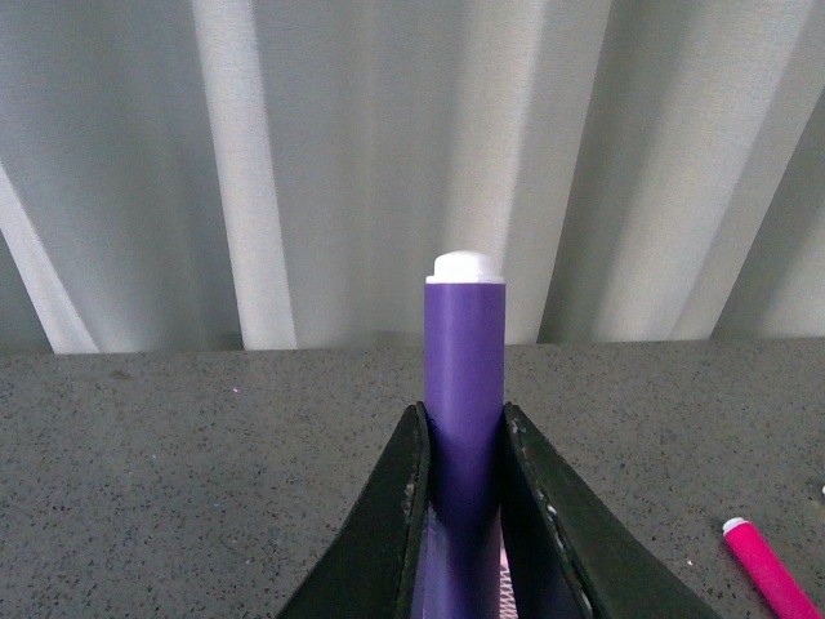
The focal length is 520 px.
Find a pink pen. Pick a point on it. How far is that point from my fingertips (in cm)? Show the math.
Where the fingertips would meet: pixel (457, 425), depth ~ 10.2 cm
Pink pen: pixel (771, 577), depth ~ 25.8 cm
Forward = object depth - fingertip depth = 25.8 - 10.2 = 15.6 cm
Right of the fingertips ~ 17.3 cm
Down from the fingertips ~ 11.0 cm
Total distance = sqrt(forward**2 + right**2 + down**2) = sqrt(15.6**2 + 17.3**2 + 11.0**2) = 25.8 cm
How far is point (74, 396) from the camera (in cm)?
35.4
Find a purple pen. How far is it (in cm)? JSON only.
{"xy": [465, 290], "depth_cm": 8.9}
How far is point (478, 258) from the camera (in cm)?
9.4
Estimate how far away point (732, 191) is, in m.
0.380
